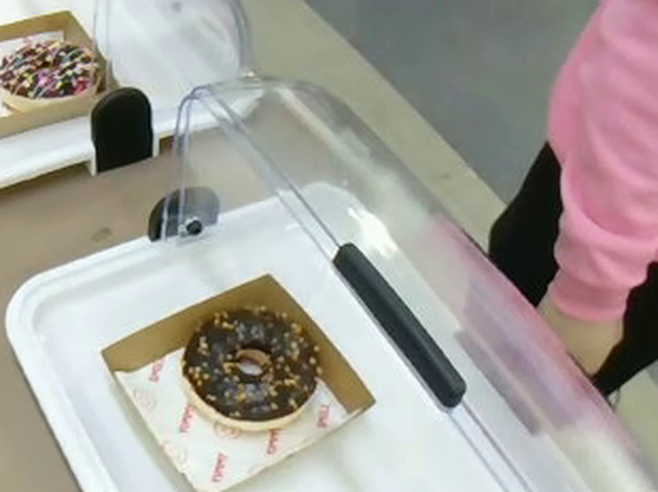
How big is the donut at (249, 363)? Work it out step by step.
Real size ≈ 9.2 cm
Edge pixels: (183, 369), (319, 369)
Apparent size = 319 - 183 = 136 px
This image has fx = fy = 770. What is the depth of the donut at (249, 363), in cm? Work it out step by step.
Distance from the camera = focal length · real size / apparent size = 770 · 9.2 / 136 = 52.1 cm
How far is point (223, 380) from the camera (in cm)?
51.2
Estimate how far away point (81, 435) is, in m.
0.481
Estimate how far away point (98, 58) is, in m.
0.668
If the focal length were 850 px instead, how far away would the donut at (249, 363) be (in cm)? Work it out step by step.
Distance from the camera = focal length · real size / apparent size = 850 · 9.2 / 136 = 57.5 cm
